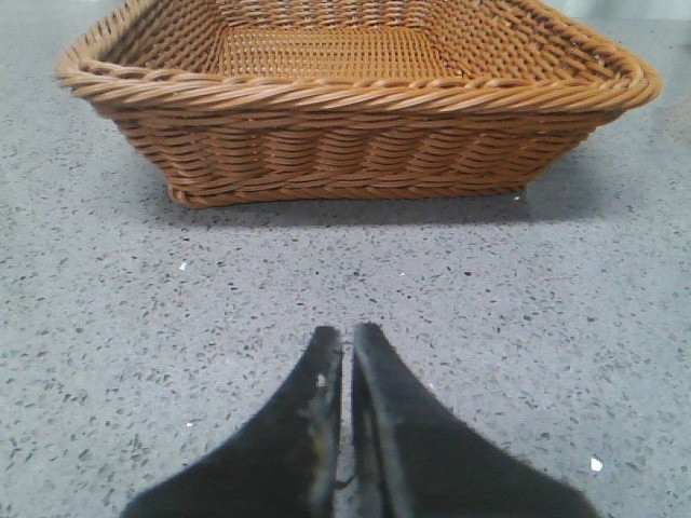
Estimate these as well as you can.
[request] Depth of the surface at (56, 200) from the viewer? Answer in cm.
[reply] Roughly 24.3cm
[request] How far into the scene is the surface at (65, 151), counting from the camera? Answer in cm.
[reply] Roughly 28.1cm
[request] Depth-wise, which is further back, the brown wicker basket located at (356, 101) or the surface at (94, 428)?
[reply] The brown wicker basket located at (356, 101)
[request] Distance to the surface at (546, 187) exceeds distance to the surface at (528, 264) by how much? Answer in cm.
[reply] Roughly 5.4cm
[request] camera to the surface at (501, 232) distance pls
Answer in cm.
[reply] Roughly 23.7cm
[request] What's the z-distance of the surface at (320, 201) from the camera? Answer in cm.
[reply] Roughly 25.1cm
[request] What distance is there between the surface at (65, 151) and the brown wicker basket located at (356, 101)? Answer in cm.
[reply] Roughly 17.5cm
